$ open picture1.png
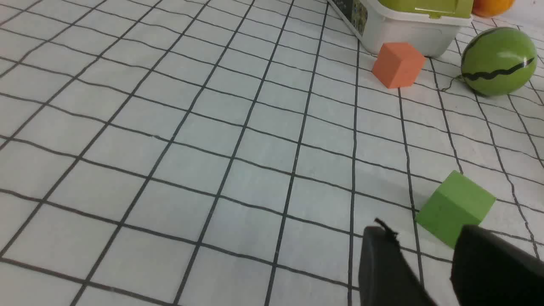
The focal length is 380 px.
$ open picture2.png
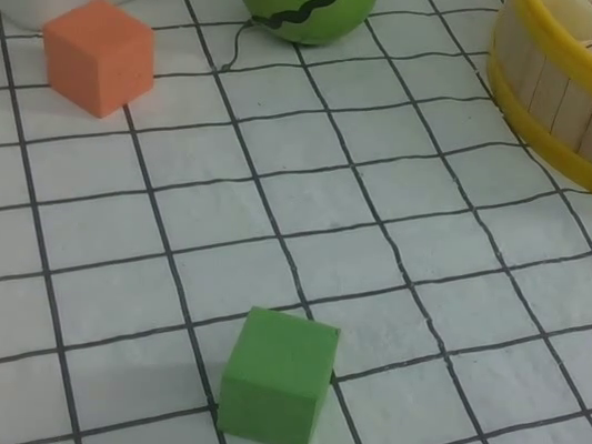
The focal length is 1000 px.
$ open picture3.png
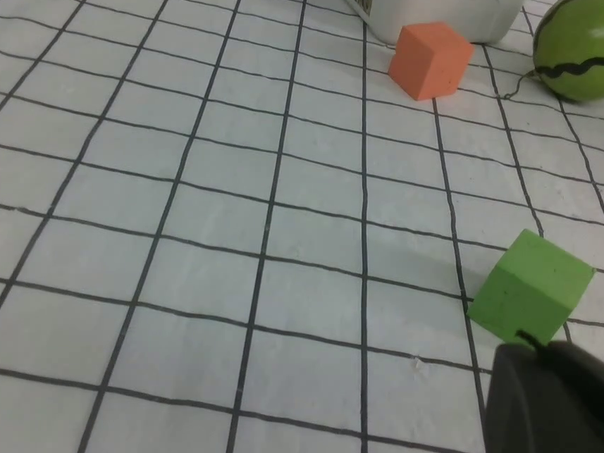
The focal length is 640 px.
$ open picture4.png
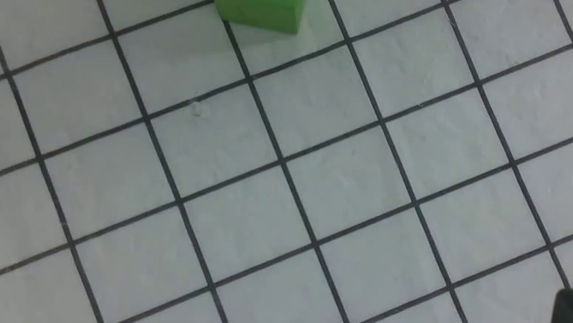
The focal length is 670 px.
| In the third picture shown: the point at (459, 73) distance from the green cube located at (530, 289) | 21.0 cm |
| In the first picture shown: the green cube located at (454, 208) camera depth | 26.0 cm |
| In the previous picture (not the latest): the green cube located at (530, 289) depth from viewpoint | 26.3 cm |
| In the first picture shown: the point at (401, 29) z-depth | 44.7 cm |
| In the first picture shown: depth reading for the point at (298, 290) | 22.5 cm |
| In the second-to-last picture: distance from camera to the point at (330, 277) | 28.9 cm |
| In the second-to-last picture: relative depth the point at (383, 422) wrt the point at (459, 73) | -18.9 cm |
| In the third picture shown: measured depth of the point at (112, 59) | 38.1 cm |
